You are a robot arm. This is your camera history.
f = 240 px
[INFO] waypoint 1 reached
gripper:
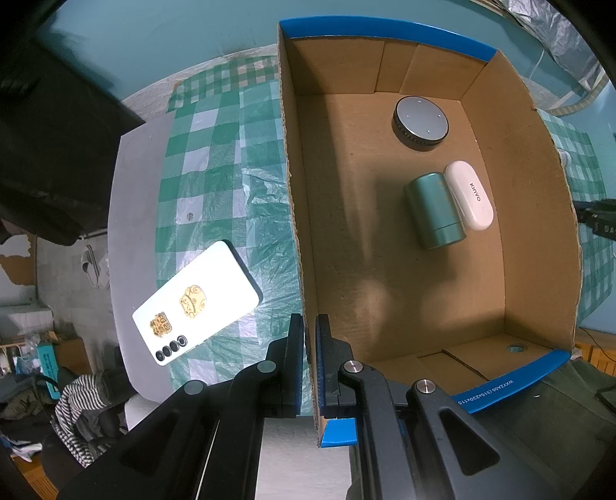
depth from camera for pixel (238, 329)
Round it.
22 cm.

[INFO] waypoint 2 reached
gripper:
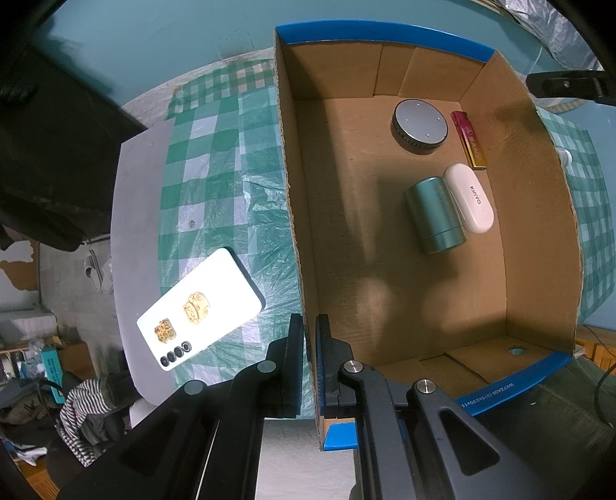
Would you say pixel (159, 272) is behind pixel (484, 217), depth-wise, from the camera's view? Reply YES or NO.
YES.

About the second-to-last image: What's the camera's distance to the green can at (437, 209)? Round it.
17 cm.

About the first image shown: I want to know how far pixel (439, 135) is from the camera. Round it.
18 cm.

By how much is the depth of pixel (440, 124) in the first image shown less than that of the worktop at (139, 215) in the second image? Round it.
6 cm.

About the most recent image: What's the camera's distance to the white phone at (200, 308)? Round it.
22 cm.

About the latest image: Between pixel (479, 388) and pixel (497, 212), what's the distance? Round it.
19 cm.

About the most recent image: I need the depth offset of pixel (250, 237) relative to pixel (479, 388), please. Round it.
10 cm.

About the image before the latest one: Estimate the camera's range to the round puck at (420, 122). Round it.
19 cm.

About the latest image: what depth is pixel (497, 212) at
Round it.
20 cm.

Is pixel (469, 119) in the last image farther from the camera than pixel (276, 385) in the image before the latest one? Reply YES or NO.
YES.

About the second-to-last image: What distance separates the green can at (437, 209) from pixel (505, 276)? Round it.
13 cm.

